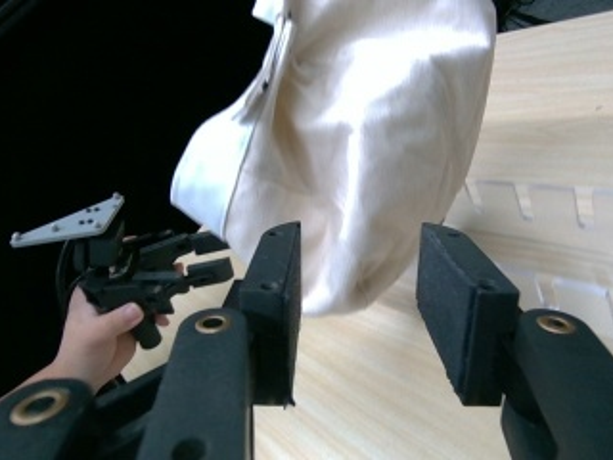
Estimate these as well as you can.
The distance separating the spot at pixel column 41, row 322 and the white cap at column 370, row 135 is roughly 131 cm.
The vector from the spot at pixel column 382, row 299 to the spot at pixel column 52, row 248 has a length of 111 cm.
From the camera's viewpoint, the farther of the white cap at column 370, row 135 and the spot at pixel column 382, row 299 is the spot at pixel column 382, row 299.
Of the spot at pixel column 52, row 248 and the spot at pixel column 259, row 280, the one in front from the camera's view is the spot at pixel column 259, row 280.
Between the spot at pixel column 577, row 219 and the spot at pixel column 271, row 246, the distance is 26 cm.
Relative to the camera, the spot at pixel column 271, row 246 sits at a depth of 9 cm.
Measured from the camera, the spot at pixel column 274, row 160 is 20 cm away.
